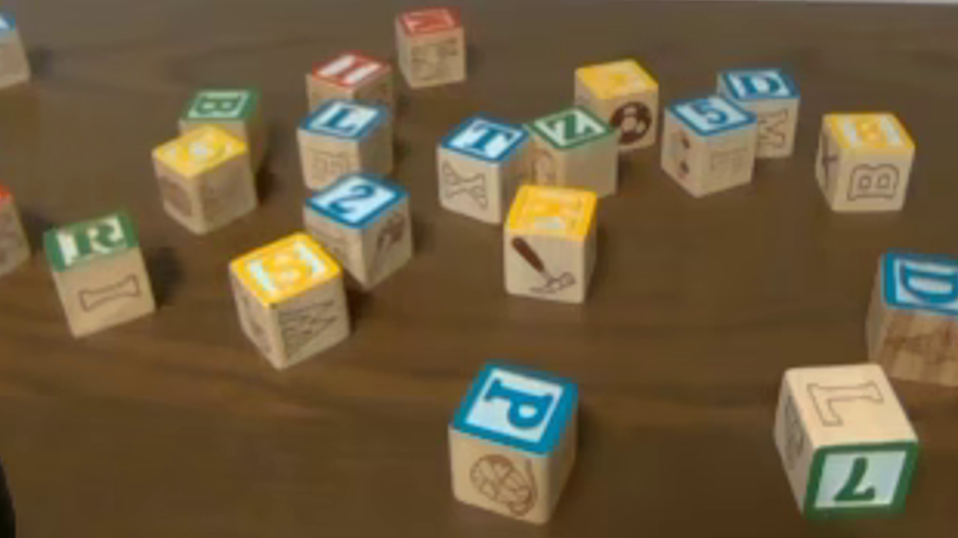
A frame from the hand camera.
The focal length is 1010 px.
Question: Approaching the yellow-faced cube at pixel <285, 279> to sweep it apart from the yellow-topped cube at pixel <554, 211>: come at it from the right or left, in camera terms?
Answer: right

Question: Splitting the picture with one vertical line so the yellow-topped cube at pixel <554, 211> and the yellow-faced cube at pixel <285, 279> land on different sides, which side gets the yellow-faced cube at pixel <285, 279>: left or right?
Answer: left

Question: If you read the image row by row starting at the bottom edge, which of the yellow-topped cube at pixel <554, 211> or the block at pixel <514, 434> comes up first?
Answer: the block

